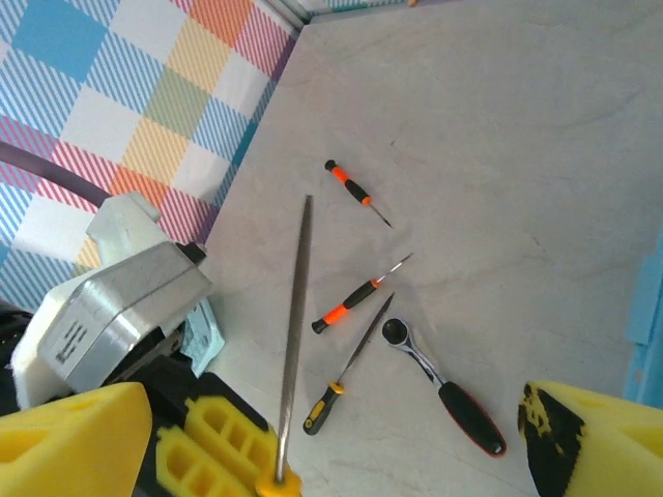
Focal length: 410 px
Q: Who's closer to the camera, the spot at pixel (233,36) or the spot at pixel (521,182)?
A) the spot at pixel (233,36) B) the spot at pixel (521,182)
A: B) the spot at pixel (521,182)
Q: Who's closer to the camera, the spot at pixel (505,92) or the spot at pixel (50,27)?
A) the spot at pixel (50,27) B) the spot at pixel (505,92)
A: B) the spot at pixel (505,92)
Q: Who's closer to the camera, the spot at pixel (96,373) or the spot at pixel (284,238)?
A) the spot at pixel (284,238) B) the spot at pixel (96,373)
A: B) the spot at pixel (96,373)
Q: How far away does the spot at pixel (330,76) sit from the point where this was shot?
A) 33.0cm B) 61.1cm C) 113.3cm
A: B) 61.1cm
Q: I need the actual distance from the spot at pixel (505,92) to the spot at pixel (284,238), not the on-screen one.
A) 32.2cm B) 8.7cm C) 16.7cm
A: A) 32.2cm
